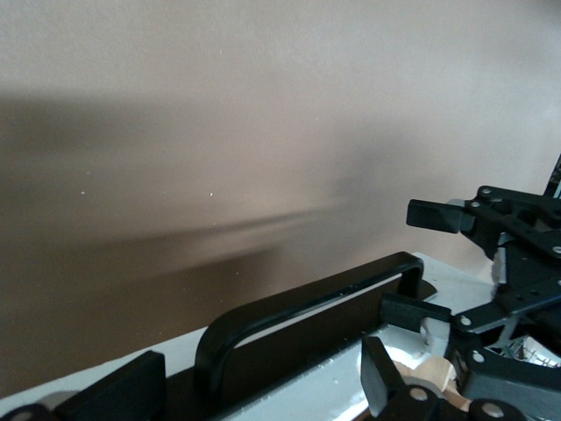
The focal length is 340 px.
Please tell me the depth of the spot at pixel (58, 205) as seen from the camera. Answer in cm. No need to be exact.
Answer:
21 centimeters.
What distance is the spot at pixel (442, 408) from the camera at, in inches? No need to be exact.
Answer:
4 inches.
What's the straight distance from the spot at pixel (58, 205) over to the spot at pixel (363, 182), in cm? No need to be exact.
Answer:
32 centimeters.
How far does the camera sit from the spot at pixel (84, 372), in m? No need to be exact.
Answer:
0.16 meters.
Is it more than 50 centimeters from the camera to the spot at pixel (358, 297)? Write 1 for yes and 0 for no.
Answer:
0
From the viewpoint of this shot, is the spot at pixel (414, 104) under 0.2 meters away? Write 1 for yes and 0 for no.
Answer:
0
